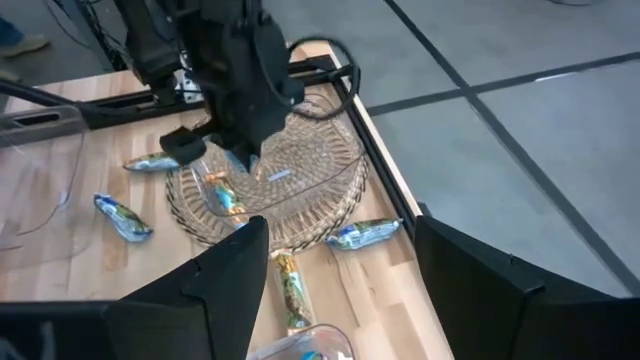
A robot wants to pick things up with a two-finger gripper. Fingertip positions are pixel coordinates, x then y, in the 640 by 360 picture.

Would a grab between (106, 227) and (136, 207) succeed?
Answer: Yes

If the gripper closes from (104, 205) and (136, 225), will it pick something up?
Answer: No

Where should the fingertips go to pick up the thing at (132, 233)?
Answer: [[109, 229], [137, 207]]

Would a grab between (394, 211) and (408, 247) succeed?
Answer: No

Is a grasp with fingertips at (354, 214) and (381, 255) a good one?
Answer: Yes

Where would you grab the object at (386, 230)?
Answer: [[358, 219], [371, 251]]

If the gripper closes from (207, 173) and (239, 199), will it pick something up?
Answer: No

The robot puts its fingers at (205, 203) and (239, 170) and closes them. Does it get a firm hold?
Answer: Yes

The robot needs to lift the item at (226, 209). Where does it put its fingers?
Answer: [[214, 206], [243, 189]]

